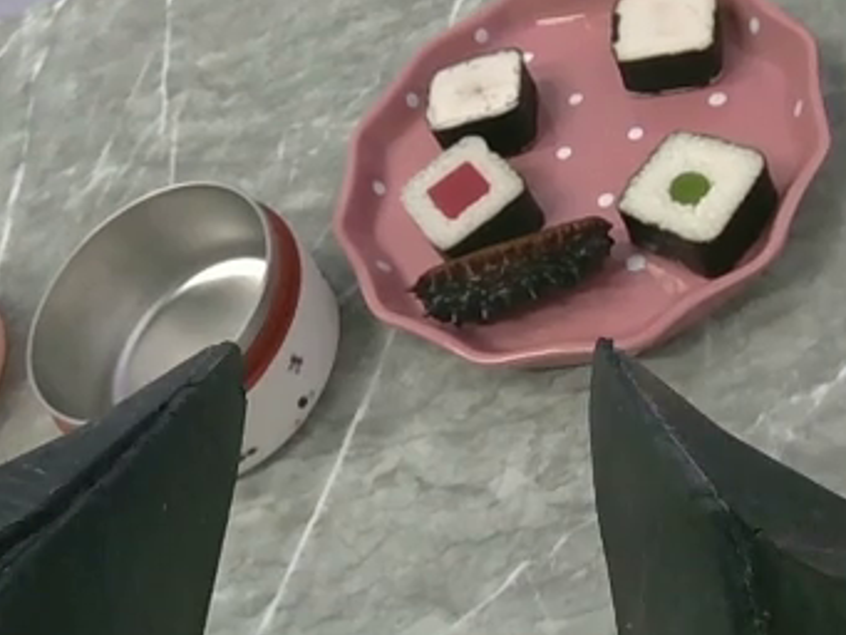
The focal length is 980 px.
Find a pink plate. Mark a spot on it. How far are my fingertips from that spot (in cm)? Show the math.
Where the fingertips would meet: pixel (410, 371), depth ~ 14.9 cm
Pink plate: pixel (601, 130), depth ~ 39.4 cm
Forward = object depth - fingertip depth = 39.4 - 14.9 = 24.5 cm
Right of the fingertips ~ 6.8 cm
Down from the fingertips ~ -6.7 cm
Straight-line distance = sqrt(forward**2 + right**2 + down**2) = sqrt(24.5**2 + 6.8**2 + (-6.7)**2) = 26.3 cm
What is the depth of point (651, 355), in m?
0.34
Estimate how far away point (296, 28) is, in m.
0.54
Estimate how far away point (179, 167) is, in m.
0.51
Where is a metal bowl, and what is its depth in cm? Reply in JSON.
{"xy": [174, 279], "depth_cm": 43.0}
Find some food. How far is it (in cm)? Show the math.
Position in the image: (700, 204)
Edge pixels: (638, 172), (764, 228)
Span in the image = sqrt((764 - 638)**2 + (228 - 172)**2) = 138 px
Actual span ~ 4.7 cm
Distance = focal length * actual span / span in the image = 980 * 4.7 / 138 = 33.4 cm
